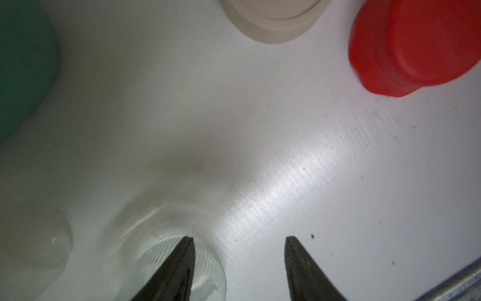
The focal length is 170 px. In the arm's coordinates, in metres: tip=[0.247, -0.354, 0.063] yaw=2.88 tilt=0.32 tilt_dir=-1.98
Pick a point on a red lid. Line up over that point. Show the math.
Red lid: at (416, 44)
Where the gripper would land: (237, 204)
Offset right in the picture ≈ 0.101 m
Offset up in the picture ≈ 0.105 m
Picture right, in the arm's axes = (cos(yaw), sin(yaw)) = (cos(2.88), sin(2.88)) = (-0.966, 0.259)
Picture up, in the arm's axes = (-sin(yaw), cos(yaw)) = (-0.259, -0.966)
Move = offset right × picture right + offset up × picture up = 0.101 × (-0.966, 0.259) + 0.105 × (-0.259, -0.966) = (-0.125, -0.075) m
Target = tip + move = (0.247, -0.354) + (-0.125, -0.075) = (0.122, -0.429) m
Distance to move = √((-0.125)² + (-0.075)²) = 0.146 m
Lined up before the move (within 0.02 m)? 0.146 ≥ 0.02, so no
